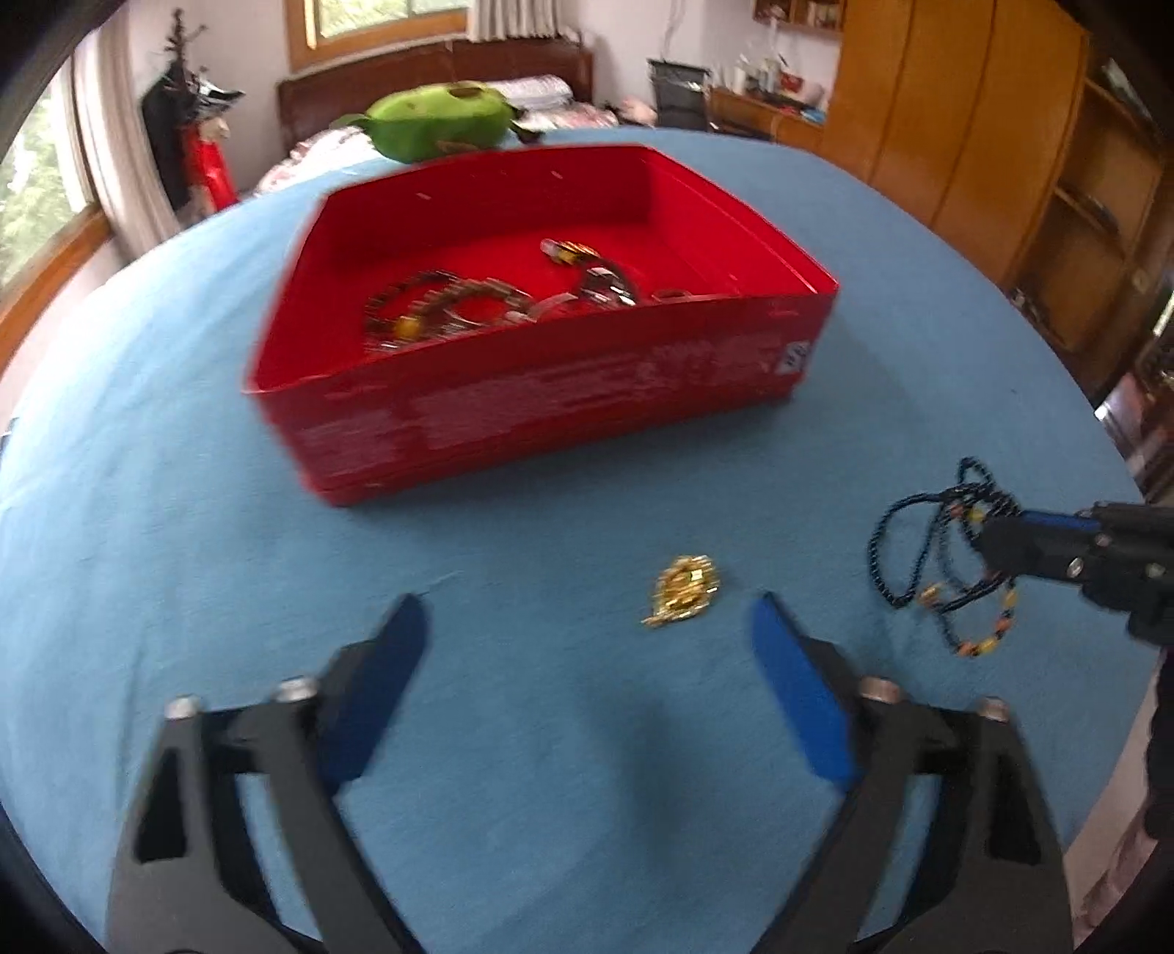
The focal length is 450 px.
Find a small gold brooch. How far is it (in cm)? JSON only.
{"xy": [683, 591], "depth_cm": 15.9}
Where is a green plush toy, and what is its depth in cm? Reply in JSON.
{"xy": [441, 122], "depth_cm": 38.2}
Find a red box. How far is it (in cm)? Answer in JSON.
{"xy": [558, 397], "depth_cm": 16.8}
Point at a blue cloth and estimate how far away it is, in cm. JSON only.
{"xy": [221, 368], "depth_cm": 22.0}
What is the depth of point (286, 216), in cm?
36.5
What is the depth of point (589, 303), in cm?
22.9
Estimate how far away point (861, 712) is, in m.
0.064
